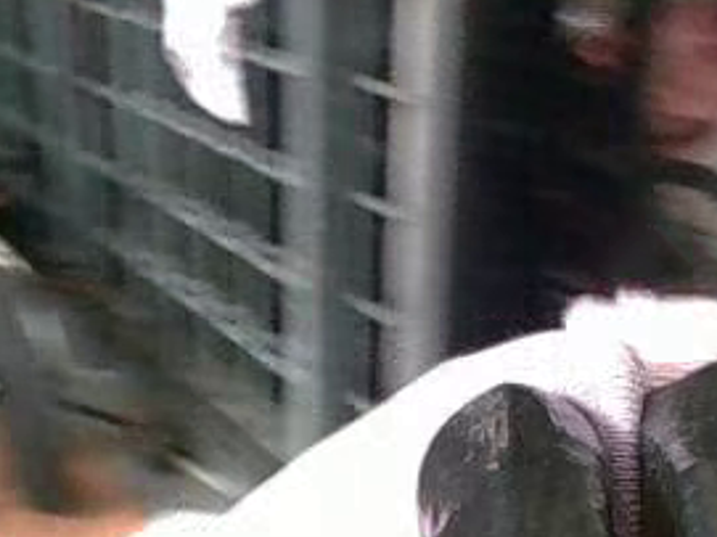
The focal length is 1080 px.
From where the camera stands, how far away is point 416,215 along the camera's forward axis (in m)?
1.118

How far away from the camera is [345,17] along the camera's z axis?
3.590ft

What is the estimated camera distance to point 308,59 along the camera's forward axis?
1.147 m

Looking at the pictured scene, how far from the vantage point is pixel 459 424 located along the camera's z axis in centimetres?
8.4

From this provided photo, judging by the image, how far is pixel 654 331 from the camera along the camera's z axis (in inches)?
4.40

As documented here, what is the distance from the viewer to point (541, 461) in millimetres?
74

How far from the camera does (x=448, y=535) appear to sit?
6.9cm

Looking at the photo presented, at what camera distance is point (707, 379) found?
7.7 cm
